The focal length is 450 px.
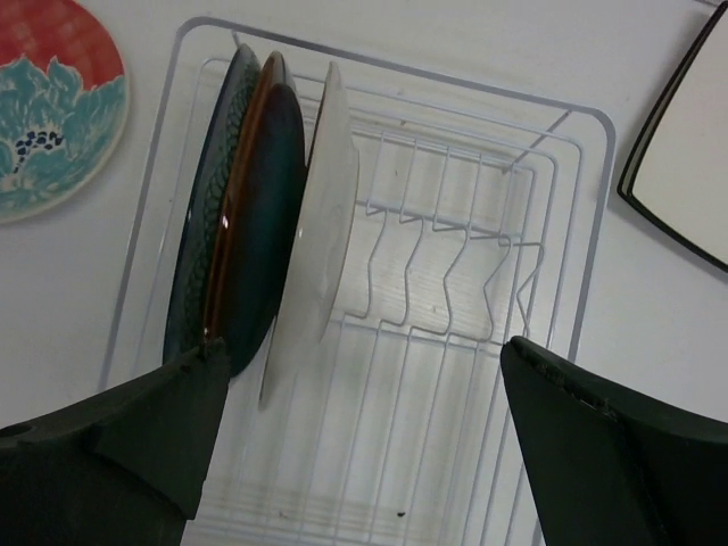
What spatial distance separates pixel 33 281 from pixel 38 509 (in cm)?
39.9

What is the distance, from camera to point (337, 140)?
0.208 metres

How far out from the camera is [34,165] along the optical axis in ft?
1.199

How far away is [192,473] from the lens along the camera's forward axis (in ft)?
0.382

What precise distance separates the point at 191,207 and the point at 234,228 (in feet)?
0.062

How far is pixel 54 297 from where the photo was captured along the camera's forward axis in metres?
0.380

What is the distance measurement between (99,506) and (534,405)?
0.101 m

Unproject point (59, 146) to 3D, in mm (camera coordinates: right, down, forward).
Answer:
(-258, -108, 368)

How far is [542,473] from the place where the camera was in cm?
11.4

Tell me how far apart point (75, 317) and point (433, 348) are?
1.028ft

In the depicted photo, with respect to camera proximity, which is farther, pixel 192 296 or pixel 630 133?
pixel 630 133

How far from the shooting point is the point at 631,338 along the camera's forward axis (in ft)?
1.373

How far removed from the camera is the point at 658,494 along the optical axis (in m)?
0.069

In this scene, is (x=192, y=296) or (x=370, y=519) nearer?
(x=192, y=296)

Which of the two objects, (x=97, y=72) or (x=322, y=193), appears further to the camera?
(x=97, y=72)

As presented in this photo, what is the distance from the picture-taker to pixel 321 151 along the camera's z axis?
19.4 cm

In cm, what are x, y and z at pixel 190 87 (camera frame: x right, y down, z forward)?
(-15.8, -16.7, 39.3)

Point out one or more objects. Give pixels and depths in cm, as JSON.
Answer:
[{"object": "white plate", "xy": [324, 217], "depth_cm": 20.5}, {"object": "dark teal plate", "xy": [199, 262], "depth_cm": 18.6}, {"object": "brown-rimmed dark plate", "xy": [264, 217], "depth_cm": 19.6}]
